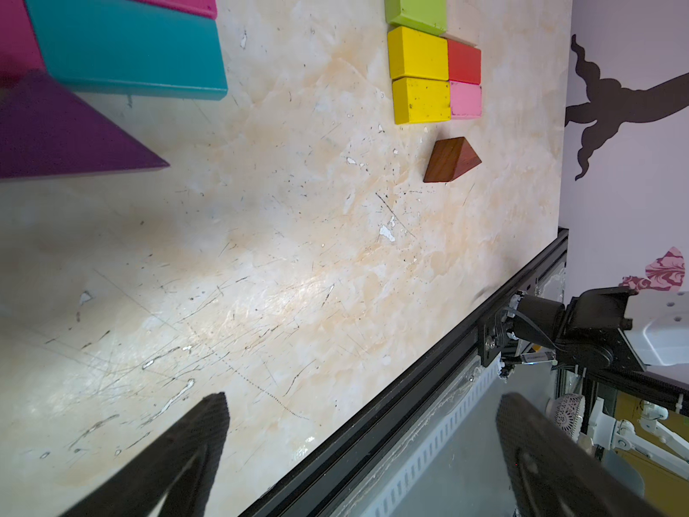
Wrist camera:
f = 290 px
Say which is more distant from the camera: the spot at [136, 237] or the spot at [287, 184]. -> the spot at [287, 184]
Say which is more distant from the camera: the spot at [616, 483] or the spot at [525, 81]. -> the spot at [525, 81]
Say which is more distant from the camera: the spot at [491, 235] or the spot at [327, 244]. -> the spot at [491, 235]
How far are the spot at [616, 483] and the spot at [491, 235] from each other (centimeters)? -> 34.6 cm
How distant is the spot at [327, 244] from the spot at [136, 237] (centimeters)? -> 10.7 cm
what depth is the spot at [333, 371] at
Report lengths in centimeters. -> 22.5 cm
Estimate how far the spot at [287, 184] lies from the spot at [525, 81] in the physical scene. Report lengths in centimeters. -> 39.2 cm
